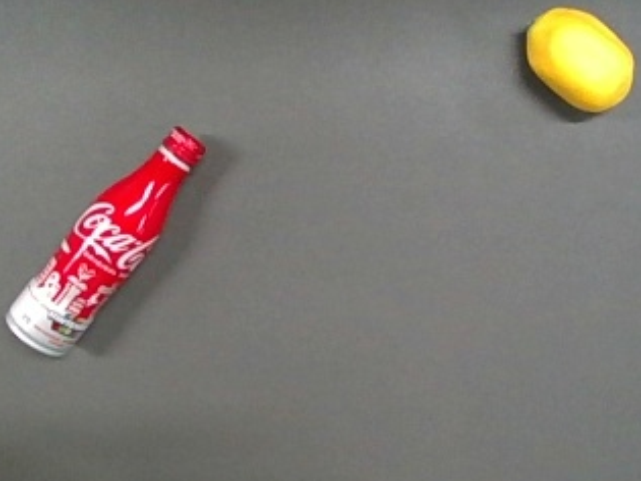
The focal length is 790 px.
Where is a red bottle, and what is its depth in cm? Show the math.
Pixel: (114, 233)
Edges: (27, 343), (193, 136)
Size in pixels = √((193 - 27)² + (343 - 136)²) = 265 px
True size ≈ 19.4 cm
Distance from the camera = focal length × true size / size in pixels = 790 × 19.4 / 265 = 57.8 cm
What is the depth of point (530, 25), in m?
0.563
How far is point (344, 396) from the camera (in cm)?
60.3
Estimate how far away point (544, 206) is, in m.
0.580
